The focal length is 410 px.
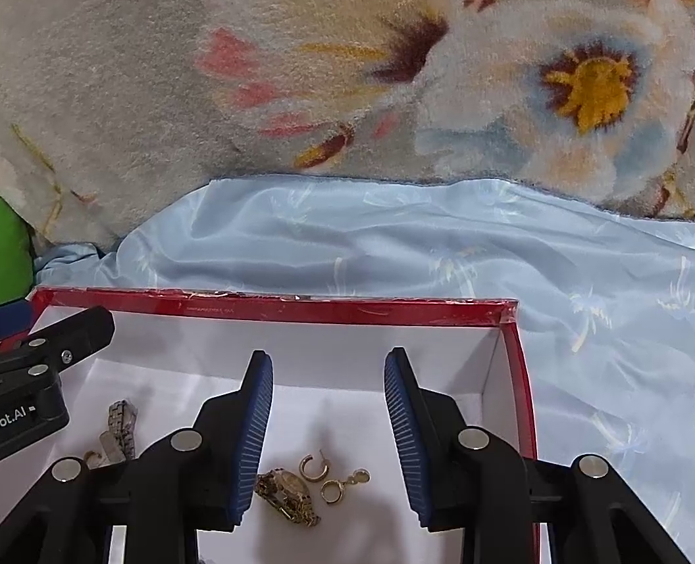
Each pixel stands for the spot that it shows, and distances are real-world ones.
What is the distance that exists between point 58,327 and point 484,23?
268 mm

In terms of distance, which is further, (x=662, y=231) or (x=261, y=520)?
(x=662, y=231)

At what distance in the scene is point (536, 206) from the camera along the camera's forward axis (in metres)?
0.276

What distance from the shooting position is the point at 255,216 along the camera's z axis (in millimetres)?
319

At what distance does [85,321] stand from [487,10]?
26.0 centimetres

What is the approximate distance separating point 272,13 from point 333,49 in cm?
4.4

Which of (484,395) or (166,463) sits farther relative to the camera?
(484,395)

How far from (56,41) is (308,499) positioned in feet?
1.195

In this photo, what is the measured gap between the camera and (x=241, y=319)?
0.224 metres

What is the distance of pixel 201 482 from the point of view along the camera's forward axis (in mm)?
69

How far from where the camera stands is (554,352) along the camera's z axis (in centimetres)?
24.3

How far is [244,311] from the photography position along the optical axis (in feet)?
0.717

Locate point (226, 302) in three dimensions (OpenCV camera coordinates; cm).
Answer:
(-6.6, 1.1, 21.6)

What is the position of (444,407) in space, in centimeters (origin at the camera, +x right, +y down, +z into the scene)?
(2.3, 3.0, 9.2)

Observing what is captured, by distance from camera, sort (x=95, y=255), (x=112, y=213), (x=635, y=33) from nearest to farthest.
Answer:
(x=635, y=33) → (x=112, y=213) → (x=95, y=255)

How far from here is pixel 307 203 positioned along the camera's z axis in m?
0.310

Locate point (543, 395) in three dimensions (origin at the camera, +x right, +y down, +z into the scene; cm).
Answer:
(12.6, 7.4, 23.4)

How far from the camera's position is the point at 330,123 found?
0.270 m

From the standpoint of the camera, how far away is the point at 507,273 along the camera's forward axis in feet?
0.865

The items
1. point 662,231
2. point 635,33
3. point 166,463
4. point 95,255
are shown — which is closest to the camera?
point 166,463

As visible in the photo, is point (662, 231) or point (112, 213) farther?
point (112, 213)

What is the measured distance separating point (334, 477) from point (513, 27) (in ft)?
0.939

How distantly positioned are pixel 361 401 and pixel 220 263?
0.158 metres
